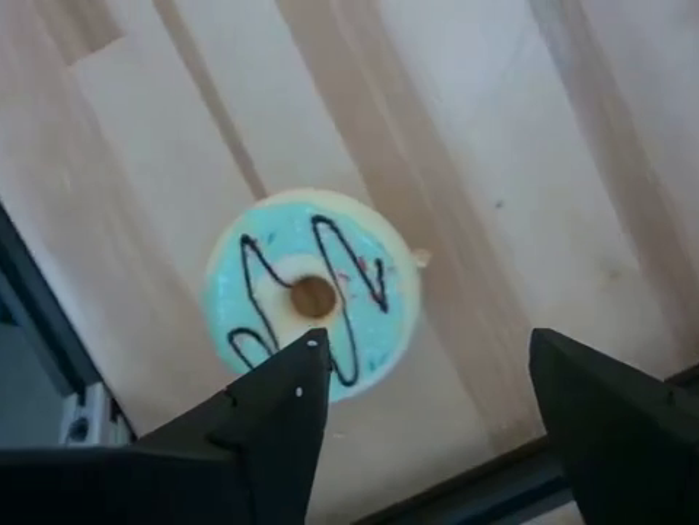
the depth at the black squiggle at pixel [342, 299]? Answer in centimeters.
17.2 cm

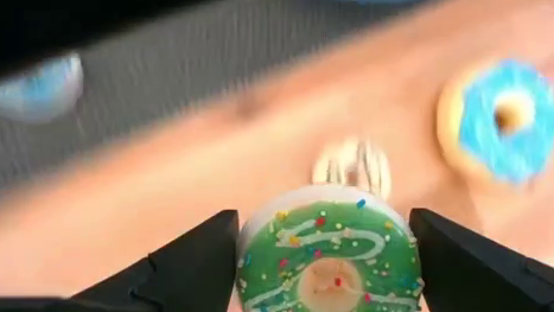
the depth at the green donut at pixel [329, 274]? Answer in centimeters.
8.9 cm

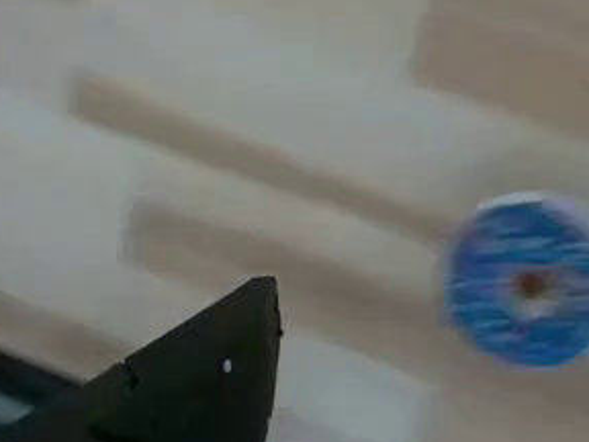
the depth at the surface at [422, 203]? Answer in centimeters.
18.9 cm

